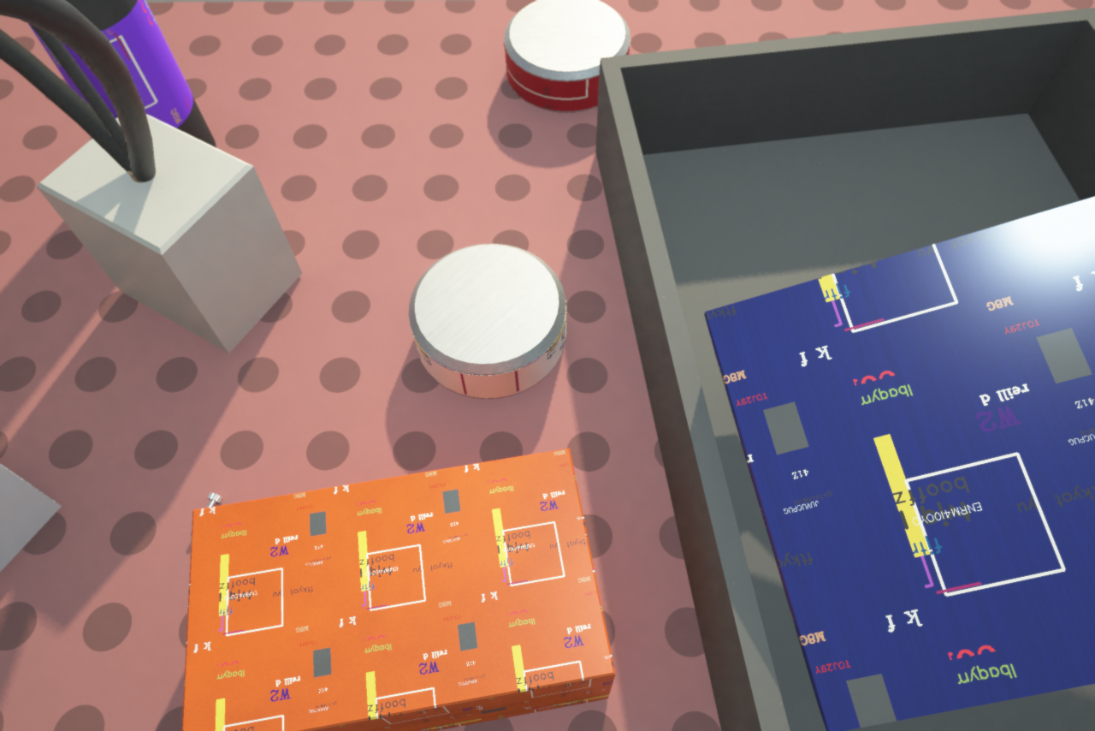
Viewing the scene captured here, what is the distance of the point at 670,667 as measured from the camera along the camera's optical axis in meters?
0.377

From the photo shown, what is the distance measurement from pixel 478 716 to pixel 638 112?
0.351 metres

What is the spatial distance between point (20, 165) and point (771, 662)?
549mm

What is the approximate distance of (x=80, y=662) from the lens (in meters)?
0.382

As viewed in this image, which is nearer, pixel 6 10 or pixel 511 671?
pixel 6 10

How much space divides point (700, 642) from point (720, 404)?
0.125m

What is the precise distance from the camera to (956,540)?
292 millimetres

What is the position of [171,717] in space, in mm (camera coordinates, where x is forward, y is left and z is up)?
(369, 169, -159)

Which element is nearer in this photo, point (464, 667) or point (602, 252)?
point (464, 667)

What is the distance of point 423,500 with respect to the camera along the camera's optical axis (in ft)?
1.156

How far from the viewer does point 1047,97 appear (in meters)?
0.526

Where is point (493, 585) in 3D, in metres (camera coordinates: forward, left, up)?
(0.334, 0.022, -0.089)

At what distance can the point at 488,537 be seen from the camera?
1.127 feet

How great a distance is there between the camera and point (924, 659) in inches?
11.24

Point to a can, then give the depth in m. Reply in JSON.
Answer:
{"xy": [488, 320], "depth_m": 0.432}

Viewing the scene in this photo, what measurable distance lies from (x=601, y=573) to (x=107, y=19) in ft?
1.259

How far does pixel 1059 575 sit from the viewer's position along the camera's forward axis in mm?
281

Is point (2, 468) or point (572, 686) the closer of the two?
point (572, 686)
